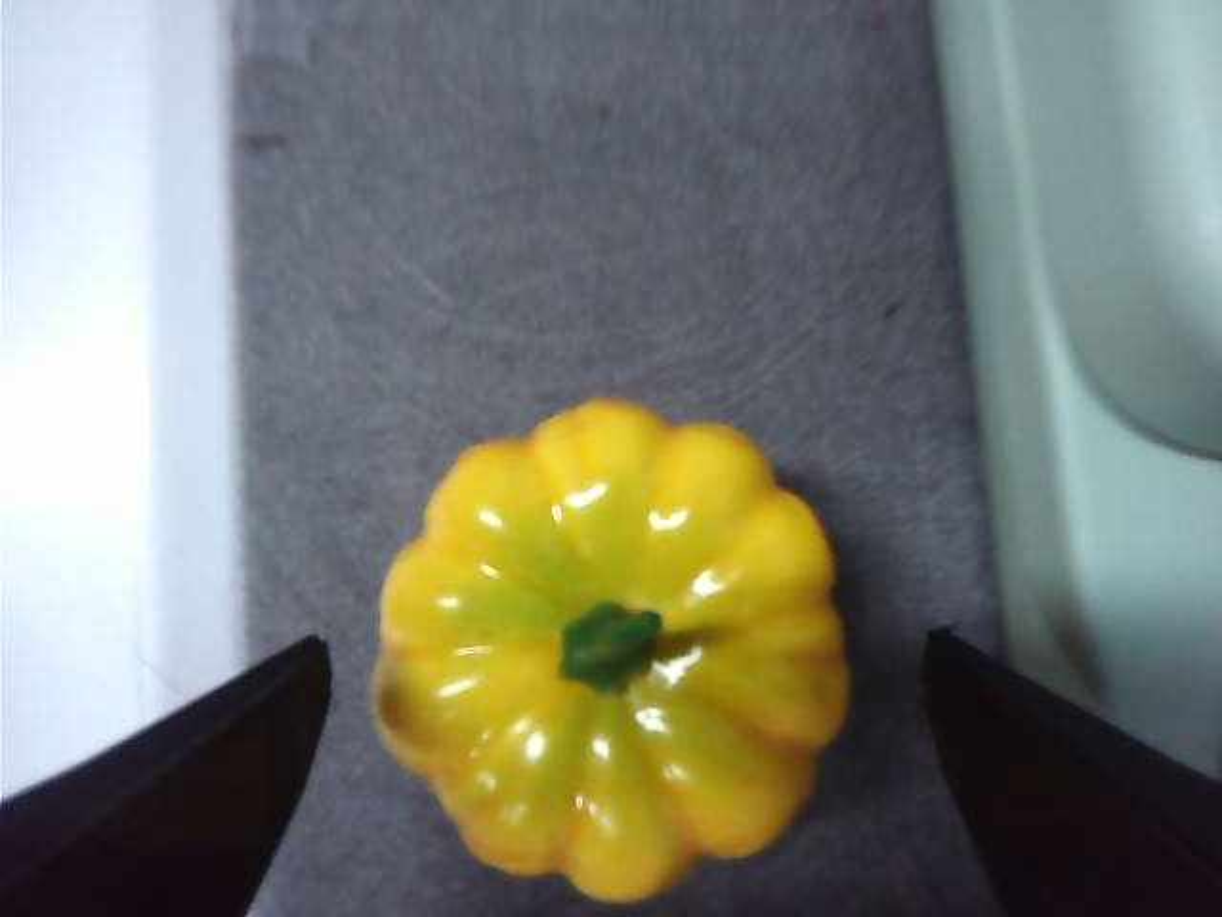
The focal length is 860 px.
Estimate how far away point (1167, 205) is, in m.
0.106
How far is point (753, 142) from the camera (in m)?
0.190
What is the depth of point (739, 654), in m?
0.125
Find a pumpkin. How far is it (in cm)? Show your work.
Pixel: (526, 763)
Edge pixels: (388, 742), (832, 561)
Size in the image = sqrt((832 - 388)^2 + (742 - 561)^2) = 479 px
Actual size ≈ 7.1 cm
Depth = focal length * actual size / size in the image = 860 * 7.1 / 479 = 12.7 cm
